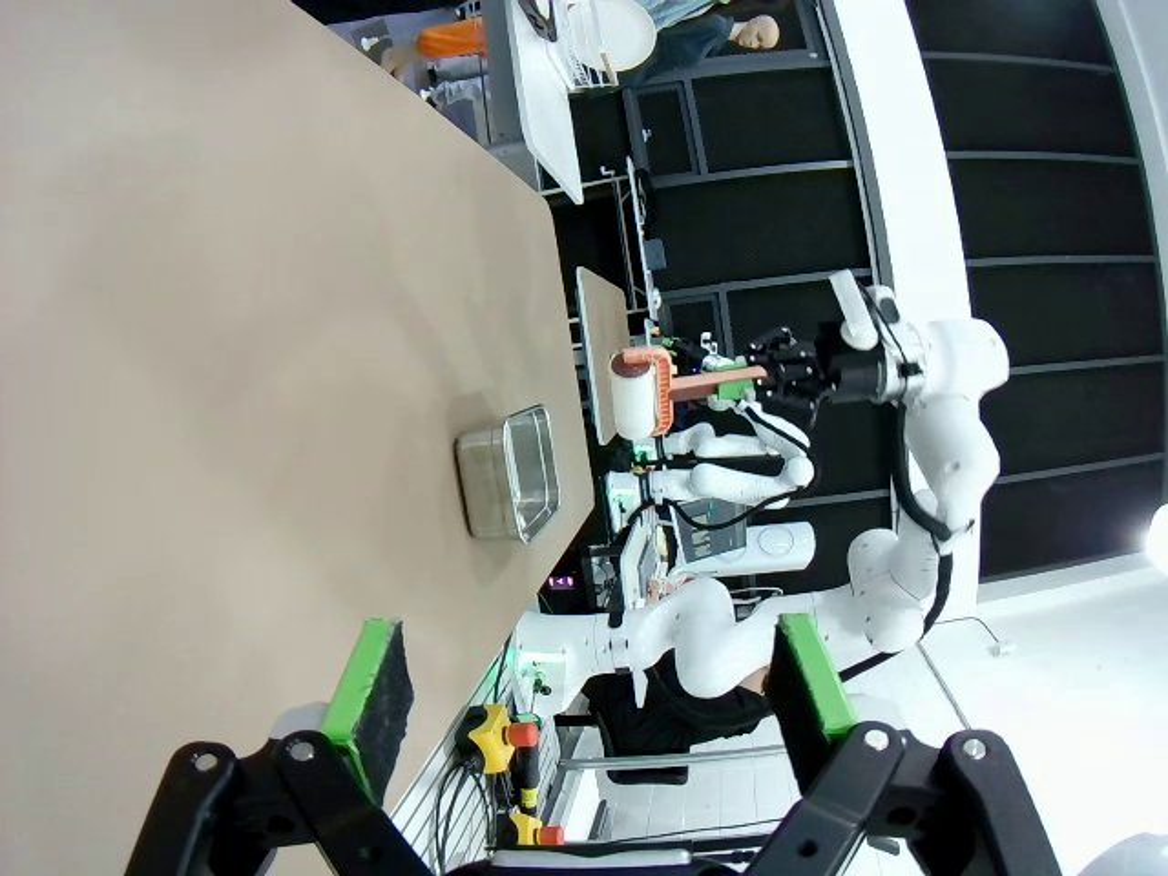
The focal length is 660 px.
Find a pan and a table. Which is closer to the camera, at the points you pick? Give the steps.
Pan: pixel (508, 473), depth: about 61.5 cm
Table: pixel (219, 329), depth: about 31.4 cm
Compare the depths: 31.4 < 61.5
Closer: table
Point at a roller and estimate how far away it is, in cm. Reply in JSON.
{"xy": [634, 389], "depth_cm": 67.4}
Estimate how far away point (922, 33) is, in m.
3.22
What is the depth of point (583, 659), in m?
1.12
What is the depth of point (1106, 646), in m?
2.85
